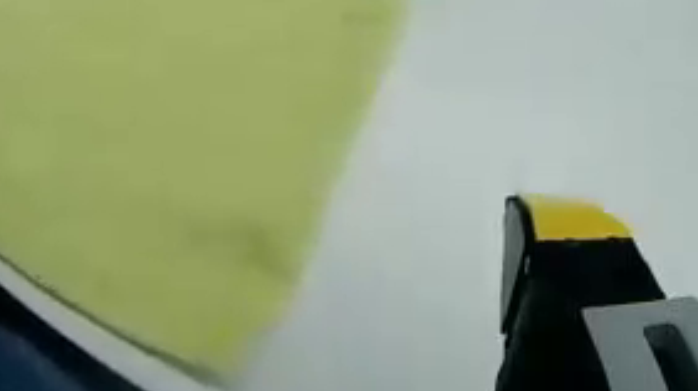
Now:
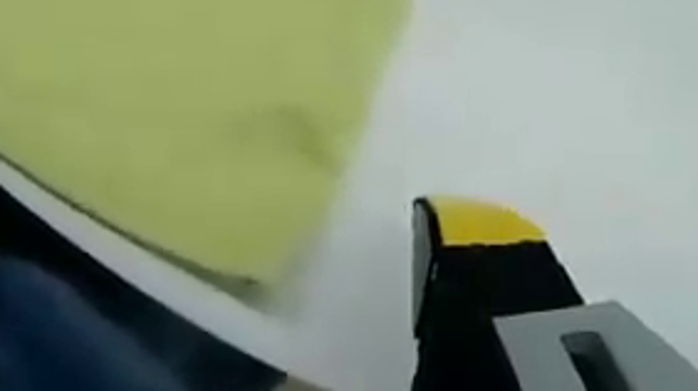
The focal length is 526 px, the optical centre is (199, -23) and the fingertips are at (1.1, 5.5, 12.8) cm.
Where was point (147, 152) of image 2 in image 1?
[114, 249]
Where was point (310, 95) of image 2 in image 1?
[268, 207]
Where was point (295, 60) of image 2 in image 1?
[255, 177]
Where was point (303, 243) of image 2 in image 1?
[256, 338]
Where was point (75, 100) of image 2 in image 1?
[47, 194]
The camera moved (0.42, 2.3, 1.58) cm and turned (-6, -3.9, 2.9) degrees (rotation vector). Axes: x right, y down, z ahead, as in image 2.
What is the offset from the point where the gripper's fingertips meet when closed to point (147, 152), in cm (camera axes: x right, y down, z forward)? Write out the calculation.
Match in image 1: (114, 249)
Lens distortion: too large to triangulate
Estimated depth ≈ 15.5 cm
Right of the camera ≈ -1.6 cm
Down from the camera ≈ 5.4 cm
From the fingertips = (right, down, depth) - fingertips = (-1.6, 5.4, 15.5) - (1.1, 5.5, 12.8) = (-2.7, -0.1, 2.7) cm
Would closing now pinch that exact spot? no
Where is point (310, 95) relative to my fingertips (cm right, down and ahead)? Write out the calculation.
Match in image 1: (268, 207)
Lens distortion: too large to triangulate
Estimated depth ≈ 15.2 cm
Right of the camera = (x - centre x) * depth / focal length = (310 - 199) * 15.2 / 526 = 3.2 cm
Down from the camera = (y - centre y) * depth / focal length = (95 - (-23)) * 15.2 / 526 = 3.4 cm
From the fingertips = (right, down, depth) - fingertips = (3.2, 3.4, 15.2) - (1.1, 5.5, 12.8) = (2.1, -2.1, 2.4) cm
Would closing now pinch that exact spot? no
